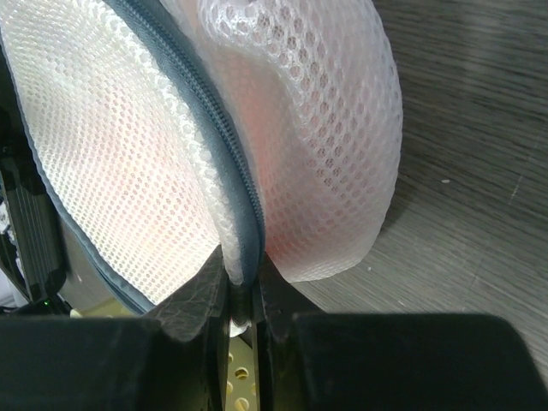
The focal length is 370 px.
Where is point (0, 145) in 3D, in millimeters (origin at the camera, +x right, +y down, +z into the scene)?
(-308, -67, 394)

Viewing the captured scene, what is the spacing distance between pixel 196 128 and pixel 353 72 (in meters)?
0.06

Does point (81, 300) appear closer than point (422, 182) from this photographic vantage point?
No

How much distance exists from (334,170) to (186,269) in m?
0.08

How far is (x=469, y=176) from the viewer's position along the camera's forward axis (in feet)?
0.47

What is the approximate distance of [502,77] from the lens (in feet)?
0.42

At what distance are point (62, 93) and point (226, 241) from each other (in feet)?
0.40

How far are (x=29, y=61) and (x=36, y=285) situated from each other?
1.359ft

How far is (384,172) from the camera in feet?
0.44

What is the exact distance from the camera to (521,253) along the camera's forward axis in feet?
0.47

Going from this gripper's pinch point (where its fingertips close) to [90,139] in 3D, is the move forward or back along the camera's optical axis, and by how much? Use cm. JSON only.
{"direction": "forward", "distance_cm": 2.2}

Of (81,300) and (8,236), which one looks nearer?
(8,236)

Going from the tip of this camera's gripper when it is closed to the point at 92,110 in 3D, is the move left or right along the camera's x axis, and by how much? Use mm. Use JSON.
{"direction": "left", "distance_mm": 67}

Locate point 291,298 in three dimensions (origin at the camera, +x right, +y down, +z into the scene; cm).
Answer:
(0.4, 2.3, 9.1)

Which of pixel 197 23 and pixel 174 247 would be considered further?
pixel 174 247

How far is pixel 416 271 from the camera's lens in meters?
0.17

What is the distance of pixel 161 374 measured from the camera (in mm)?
42

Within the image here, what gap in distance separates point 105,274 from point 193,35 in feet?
0.51

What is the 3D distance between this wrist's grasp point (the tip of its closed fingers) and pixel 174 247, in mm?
35

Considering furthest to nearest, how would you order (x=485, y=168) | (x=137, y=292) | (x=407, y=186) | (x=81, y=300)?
1. (x=81, y=300)
2. (x=137, y=292)
3. (x=407, y=186)
4. (x=485, y=168)

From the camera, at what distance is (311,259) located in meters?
0.14

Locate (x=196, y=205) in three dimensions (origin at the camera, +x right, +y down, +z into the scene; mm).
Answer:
(-32, 0, 149)

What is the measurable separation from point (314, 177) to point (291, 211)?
14 mm

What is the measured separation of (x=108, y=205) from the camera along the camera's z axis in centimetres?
18.1

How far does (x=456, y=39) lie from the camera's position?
0.13m

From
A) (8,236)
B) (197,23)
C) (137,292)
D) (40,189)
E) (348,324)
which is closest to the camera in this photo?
(348,324)

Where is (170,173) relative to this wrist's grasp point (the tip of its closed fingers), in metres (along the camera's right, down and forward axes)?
(-0.029, -0.033, 0.003)
